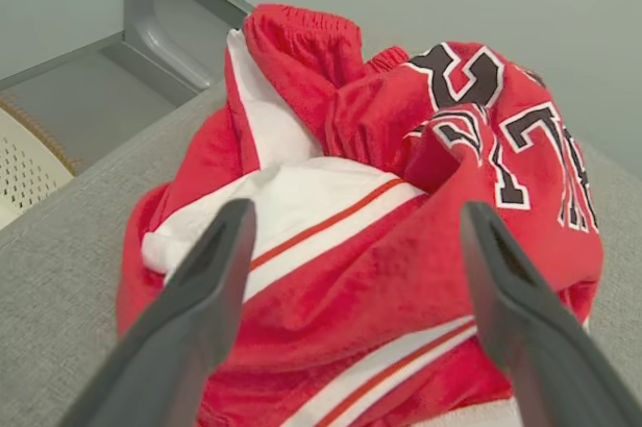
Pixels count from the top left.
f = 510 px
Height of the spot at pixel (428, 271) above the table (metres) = 0.104
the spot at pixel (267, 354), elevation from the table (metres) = 0.062
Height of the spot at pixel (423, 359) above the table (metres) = 0.063
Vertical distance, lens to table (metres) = 0.233
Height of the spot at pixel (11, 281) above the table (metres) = 0.000
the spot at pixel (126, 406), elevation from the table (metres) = 0.161
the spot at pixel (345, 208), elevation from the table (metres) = 0.088
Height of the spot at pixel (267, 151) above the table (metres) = 0.041
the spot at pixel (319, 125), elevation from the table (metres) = 0.055
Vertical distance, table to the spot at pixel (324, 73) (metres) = 0.066
